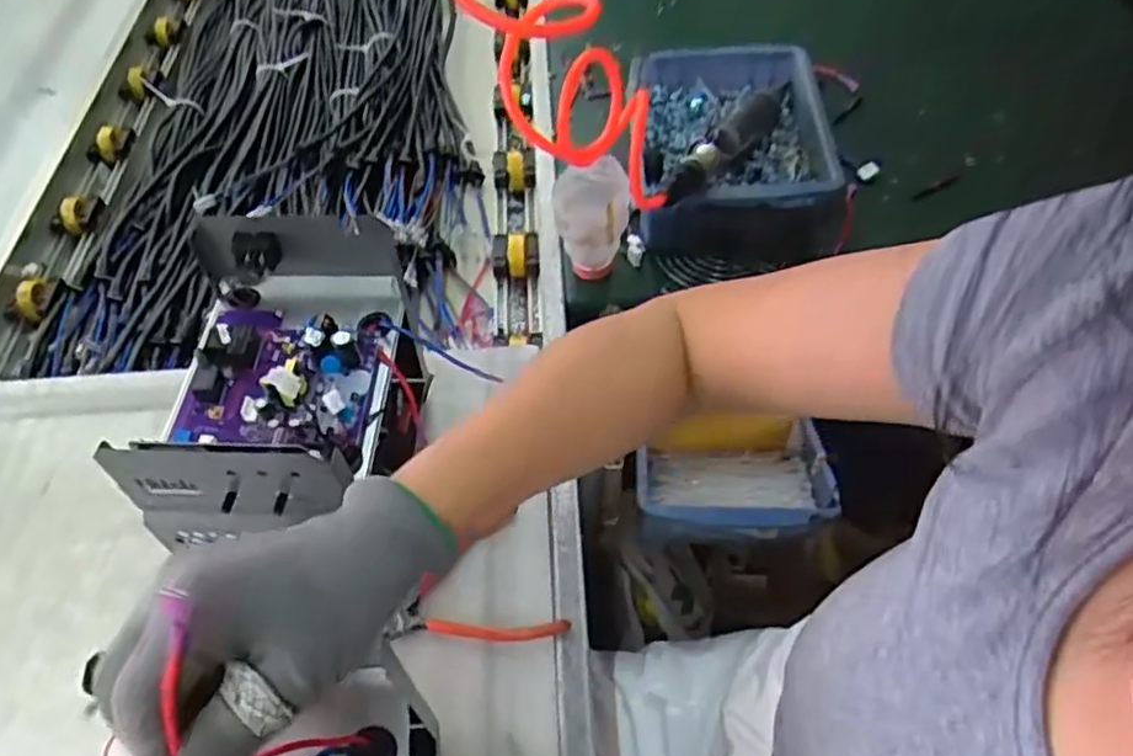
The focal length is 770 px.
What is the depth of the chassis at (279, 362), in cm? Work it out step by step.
Opposite edges: (264, 215), (262, 530)
Actual size ≈ 21.9 cm
Size in the image = √((264 − 262)² + (530 − 215)²) = 315 px
Depth = focal length × actual size / size in the image = 770 × 21.9 / 315 = 53.5 cm
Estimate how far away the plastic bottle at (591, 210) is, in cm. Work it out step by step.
Opposite edges: (575, 165), (595, 279)
Actual size ≈ 10.7 cm
Size in the image = √((595 − 575)² + (279 − 165)²) = 116 px
Depth = focal length × actual size / size in the image = 770 × 10.7 / 116 = 71.0 cm
